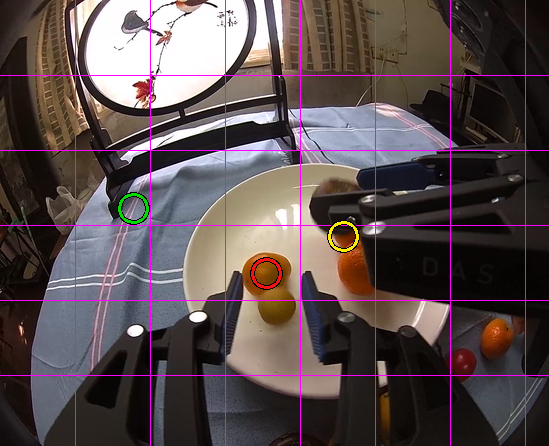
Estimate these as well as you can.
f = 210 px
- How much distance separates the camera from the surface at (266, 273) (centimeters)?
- 16.2 centimetres.
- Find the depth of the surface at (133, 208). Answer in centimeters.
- 30.2 centimetres or so.
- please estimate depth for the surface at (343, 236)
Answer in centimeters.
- I'd estimate 18.6 centimetres.
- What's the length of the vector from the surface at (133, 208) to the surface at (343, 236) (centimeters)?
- ~32.4 centimetres
